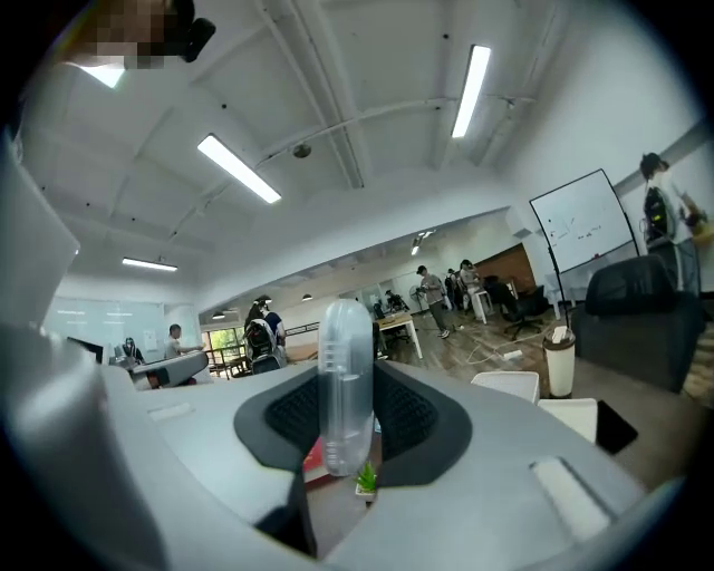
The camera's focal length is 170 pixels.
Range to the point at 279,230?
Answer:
It's about 127.5 in away.
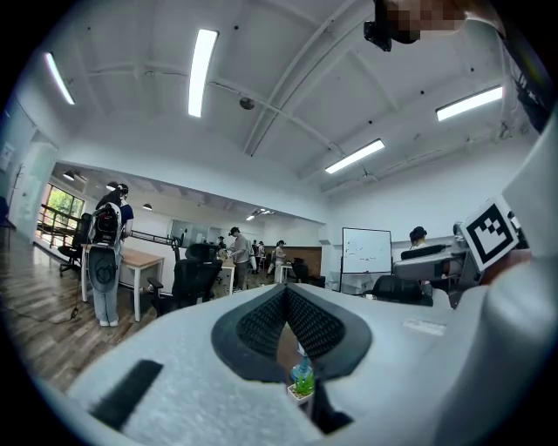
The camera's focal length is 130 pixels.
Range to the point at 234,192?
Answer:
It's about 106.0 in away.
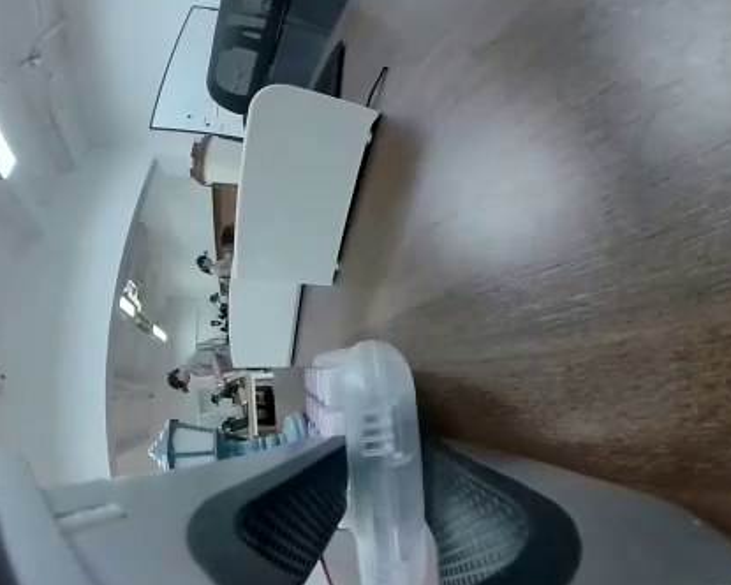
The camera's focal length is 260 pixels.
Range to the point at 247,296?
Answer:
It's about 11.9 in away.
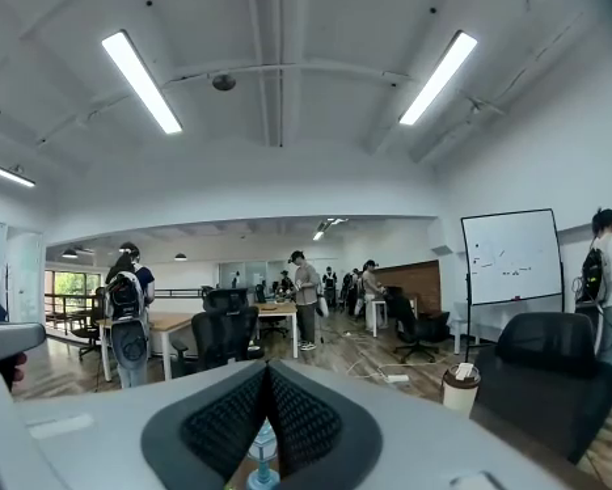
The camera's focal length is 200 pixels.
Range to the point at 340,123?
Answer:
It's about 110.5 in away.
